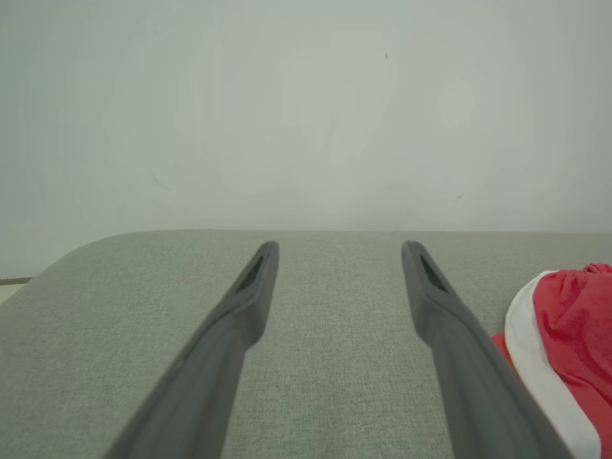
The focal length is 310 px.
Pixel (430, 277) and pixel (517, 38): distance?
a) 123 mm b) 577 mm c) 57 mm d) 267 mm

b) 577 mm

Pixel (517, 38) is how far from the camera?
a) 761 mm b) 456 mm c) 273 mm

b) 456 mm

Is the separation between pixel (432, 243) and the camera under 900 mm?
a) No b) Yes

b) Yes

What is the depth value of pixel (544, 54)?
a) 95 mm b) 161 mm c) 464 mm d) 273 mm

c) 464 mm

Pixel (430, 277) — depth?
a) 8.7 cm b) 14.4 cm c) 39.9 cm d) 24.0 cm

a) 8.7 cm

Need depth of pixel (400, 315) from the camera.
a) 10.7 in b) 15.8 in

a) 10.7 in

